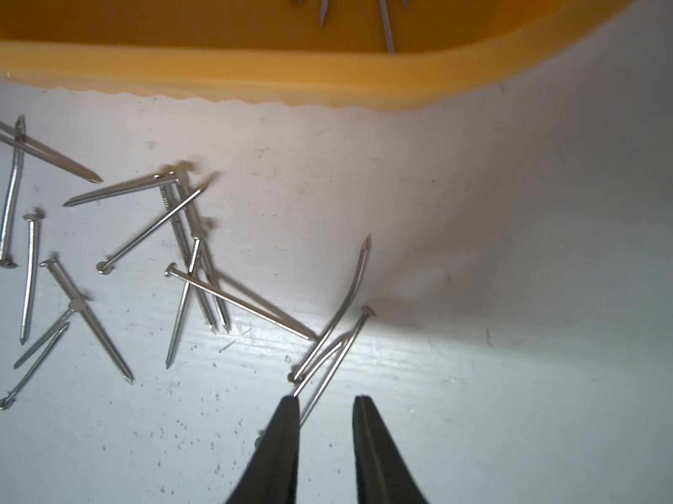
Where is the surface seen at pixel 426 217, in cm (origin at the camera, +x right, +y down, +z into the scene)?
(3.6, -1.3, 11.7)

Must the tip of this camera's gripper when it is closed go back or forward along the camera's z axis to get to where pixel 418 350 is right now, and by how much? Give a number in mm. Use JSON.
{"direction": "forward", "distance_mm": 32}

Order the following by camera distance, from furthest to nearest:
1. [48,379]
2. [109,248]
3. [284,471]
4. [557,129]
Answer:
[48,379] > [109,248] > [557,129] > [284,471]

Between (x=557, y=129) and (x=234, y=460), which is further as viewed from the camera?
(x=234, y=460)

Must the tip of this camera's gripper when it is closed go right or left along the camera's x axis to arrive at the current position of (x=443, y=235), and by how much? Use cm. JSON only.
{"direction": "right", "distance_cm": 4.7}

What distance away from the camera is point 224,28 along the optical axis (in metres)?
0.108

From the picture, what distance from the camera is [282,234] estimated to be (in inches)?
4.91

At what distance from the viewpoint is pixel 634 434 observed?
0.125 meters

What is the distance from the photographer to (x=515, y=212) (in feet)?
0.370

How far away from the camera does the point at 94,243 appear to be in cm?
13.6

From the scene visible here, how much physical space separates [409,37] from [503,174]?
0.059 metres

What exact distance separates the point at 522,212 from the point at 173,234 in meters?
0.149

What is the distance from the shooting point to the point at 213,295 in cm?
13.1

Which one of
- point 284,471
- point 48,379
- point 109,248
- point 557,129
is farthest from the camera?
point 48,379

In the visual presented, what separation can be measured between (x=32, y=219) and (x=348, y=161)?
0.159m

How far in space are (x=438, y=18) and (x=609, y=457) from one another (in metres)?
0.181

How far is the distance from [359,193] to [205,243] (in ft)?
0.242

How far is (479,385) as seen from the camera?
0.420 ft

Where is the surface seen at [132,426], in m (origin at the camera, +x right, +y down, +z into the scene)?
(-0.115, 0.092, 0.155)

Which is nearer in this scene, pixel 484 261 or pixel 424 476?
pixel 484 261

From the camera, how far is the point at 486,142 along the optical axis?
0.109m

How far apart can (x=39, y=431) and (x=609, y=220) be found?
0.309 m

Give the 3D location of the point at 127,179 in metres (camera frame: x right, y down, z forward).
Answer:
(-0.098, -0.032, 0.128)

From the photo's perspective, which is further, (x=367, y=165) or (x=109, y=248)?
(x=109, y=248)

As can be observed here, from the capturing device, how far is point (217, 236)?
0.128m

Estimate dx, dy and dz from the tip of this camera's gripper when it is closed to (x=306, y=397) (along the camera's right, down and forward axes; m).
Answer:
(-0.012, 0.017, 0.043)

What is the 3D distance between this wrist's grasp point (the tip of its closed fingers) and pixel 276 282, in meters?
0.055
